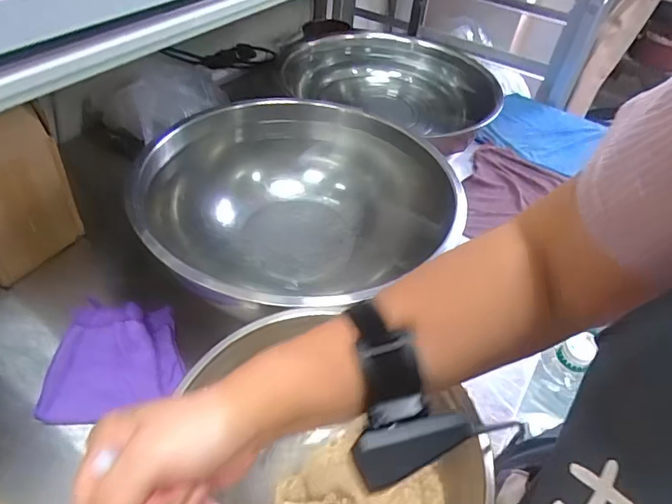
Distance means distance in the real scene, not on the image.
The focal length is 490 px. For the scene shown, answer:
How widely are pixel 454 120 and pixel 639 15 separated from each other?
69.53 inches

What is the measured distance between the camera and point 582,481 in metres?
0.20

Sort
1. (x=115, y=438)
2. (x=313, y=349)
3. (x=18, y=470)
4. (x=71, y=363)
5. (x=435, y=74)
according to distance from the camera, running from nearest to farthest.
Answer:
(x=115, y=438), (x=313, y=349), (x=18, y=470), (x=71, y=363), (x=435, y=74)

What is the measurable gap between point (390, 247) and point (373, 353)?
0.964 feet

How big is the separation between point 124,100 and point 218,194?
344 millimetres

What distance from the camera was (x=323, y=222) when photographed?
63.9 cm

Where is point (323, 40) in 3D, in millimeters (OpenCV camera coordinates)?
(-25, -433, 997)

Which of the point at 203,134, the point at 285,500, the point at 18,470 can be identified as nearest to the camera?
the point at 285,500

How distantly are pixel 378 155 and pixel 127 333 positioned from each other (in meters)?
0.39

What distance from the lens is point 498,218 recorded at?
807mm

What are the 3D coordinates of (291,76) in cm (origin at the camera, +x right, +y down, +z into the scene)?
(-8.3, -32.6, 90.8)

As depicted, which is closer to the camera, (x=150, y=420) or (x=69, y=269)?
(x=150, y=420)

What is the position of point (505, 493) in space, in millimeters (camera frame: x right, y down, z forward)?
(117, 167, 338)

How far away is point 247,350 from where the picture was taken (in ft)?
1.40

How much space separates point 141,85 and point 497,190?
62.7cm

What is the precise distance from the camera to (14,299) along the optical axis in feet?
1.98

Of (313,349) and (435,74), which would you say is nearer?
(313,349)

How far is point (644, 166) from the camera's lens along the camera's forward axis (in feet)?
0.71

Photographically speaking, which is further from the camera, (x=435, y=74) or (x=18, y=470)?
(x=435, y=74)

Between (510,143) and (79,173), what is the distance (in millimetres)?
821

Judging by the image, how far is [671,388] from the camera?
0.17 m

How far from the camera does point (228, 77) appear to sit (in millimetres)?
1067

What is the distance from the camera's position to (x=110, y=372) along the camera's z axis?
524 mm
